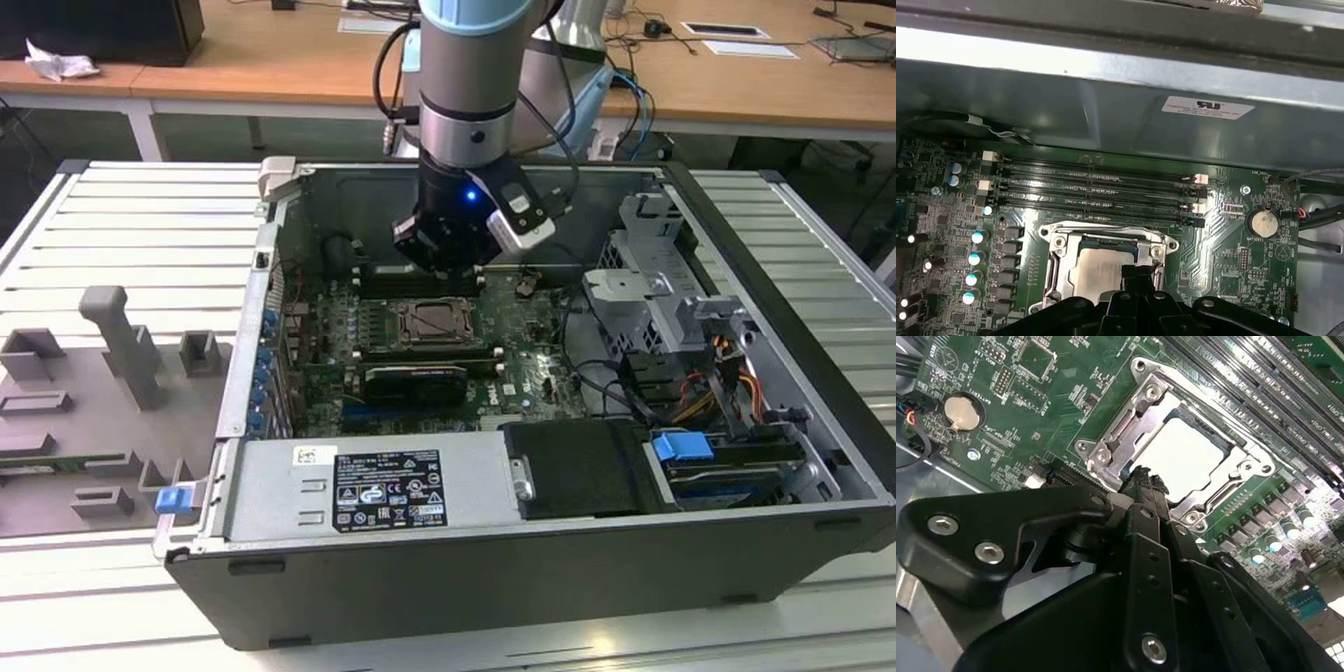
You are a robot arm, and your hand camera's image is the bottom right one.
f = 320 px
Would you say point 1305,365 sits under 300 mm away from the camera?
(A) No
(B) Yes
(B) Yes
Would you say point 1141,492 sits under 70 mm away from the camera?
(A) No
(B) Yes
(A) No
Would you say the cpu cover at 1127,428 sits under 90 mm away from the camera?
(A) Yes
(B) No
(B) No
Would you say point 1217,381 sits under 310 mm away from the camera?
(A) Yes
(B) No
(A) Yes
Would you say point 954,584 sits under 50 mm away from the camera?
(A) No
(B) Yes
(A) No
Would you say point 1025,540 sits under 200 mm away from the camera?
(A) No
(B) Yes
(B) Yes
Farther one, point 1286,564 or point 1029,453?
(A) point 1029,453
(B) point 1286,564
(B) point 1286,564
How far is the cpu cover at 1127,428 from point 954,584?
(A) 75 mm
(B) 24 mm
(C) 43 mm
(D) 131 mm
(D) 131 mm
